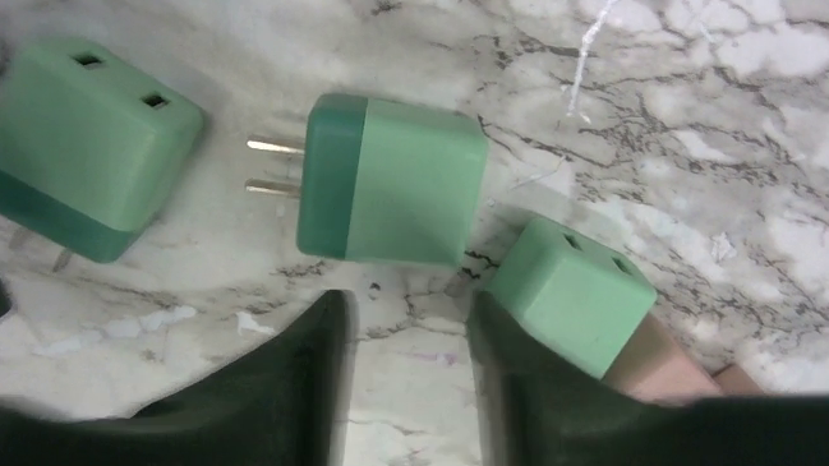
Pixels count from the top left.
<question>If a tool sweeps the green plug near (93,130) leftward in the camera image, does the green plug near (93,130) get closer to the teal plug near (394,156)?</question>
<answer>No</answer>
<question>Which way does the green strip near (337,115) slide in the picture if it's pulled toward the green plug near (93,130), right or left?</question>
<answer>Left</answer>
